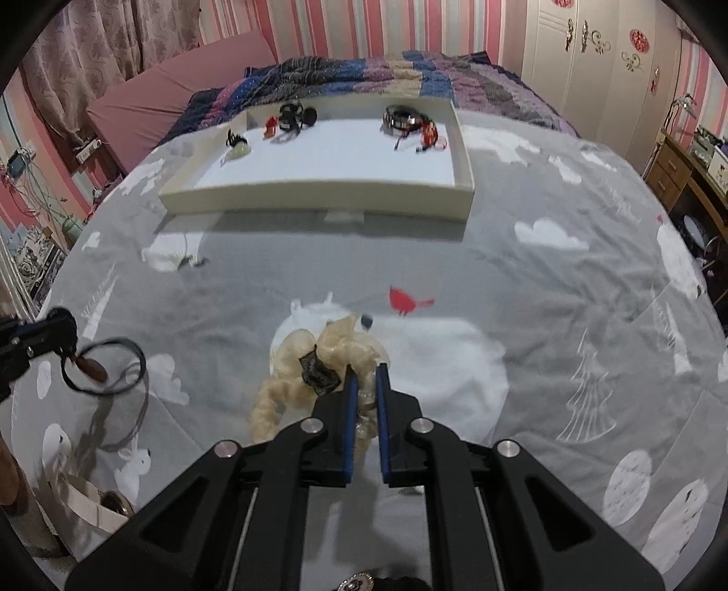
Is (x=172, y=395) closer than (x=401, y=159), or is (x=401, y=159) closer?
(x=172, y=395)

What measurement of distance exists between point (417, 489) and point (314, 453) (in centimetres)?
8.8

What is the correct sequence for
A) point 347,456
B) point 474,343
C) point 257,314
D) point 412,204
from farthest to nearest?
point 412,204, point 257,314, point 474,343, point 347,456

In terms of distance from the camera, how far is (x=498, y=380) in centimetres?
15.1

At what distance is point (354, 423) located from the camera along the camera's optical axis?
0.084 metres

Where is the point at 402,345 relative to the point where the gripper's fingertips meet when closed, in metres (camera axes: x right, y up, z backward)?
(0.022, 0.008, -0.040)

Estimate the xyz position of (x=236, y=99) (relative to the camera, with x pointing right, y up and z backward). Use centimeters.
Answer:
(-71.4, 111.8, -115.2)

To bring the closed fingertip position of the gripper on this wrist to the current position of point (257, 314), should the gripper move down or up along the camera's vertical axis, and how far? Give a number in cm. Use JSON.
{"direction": "up", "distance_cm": 2.5}

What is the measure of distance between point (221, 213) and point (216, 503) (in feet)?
0.907

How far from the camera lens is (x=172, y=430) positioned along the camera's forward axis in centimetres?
14.3

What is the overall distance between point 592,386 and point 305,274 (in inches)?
8.85

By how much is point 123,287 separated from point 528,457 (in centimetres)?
35.0

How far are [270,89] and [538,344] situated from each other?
177.0 centimetres

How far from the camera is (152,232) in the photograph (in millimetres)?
260

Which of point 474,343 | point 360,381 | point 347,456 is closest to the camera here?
point 347,456

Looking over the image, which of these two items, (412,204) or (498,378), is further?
(412,204)

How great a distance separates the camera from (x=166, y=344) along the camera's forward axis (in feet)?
0.588

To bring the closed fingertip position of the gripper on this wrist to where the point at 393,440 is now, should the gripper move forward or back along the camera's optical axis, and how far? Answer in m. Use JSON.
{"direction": "back", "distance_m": 0.053}

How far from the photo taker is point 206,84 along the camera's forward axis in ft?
4.275

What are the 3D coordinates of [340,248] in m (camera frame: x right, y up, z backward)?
(-0.019, 0.039, -0.215)

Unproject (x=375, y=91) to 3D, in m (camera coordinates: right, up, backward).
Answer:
(0.051, 0.944, -1.020)

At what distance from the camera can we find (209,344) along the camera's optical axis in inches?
6.98

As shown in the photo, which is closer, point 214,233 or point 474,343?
point 474,343

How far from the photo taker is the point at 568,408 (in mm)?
134

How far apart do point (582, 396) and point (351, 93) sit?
136.2cm

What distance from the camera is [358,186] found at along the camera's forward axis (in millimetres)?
211

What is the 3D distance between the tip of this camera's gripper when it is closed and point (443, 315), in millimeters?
75
